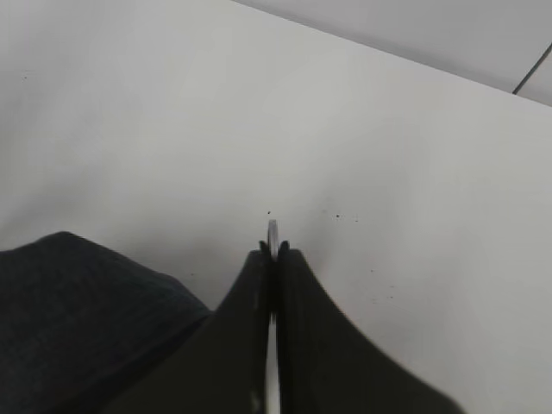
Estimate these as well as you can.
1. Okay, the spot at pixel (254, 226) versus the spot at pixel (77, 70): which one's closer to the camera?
the spot at pixel (254, 226)
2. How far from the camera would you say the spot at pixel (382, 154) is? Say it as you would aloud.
thirty-three centimetres
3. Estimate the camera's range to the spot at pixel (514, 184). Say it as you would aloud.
thirty-two centimetres
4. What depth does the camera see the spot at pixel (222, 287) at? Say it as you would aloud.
twenty-nine centimetres
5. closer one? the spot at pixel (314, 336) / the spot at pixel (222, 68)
the spot at pixel (314, 336)
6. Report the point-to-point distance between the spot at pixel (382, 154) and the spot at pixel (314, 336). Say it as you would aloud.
twenty-seven centimetres
